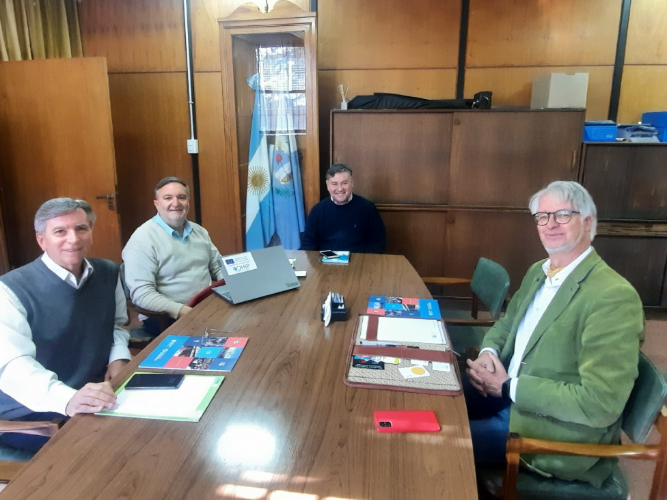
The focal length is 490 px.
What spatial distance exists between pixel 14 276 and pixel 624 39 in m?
4.13

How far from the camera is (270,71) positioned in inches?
148

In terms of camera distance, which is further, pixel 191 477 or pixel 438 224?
pixel 438 224

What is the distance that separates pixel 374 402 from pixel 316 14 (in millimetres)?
2932

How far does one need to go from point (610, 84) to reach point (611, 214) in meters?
1.01

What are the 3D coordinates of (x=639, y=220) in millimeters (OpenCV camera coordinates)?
(2200, -214, 3562)

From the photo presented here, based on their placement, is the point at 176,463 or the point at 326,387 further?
the point at 326,387

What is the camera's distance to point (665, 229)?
11.7ft

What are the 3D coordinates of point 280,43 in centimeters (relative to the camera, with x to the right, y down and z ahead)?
(-39, -153, 364)

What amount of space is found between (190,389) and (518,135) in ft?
9.75

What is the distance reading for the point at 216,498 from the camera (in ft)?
3.13

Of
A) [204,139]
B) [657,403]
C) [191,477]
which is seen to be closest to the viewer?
[191,477]

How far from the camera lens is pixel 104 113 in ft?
11.6

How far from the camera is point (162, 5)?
12.9ft

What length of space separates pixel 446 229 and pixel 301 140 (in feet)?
4.26

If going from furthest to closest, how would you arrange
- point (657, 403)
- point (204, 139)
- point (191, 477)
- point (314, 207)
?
point (204, 139) > point (314, 207) > point (657, 403) > point (191, 477)

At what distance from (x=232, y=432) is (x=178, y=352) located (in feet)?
1.58

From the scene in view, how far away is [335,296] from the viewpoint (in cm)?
190

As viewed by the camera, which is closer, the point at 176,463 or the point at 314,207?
the point at 176,463

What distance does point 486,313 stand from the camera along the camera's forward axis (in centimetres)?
386

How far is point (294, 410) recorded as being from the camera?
4.07ft

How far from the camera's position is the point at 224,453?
108 centimetres

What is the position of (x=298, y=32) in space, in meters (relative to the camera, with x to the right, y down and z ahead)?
(-0.24, -1.53, 3.44)
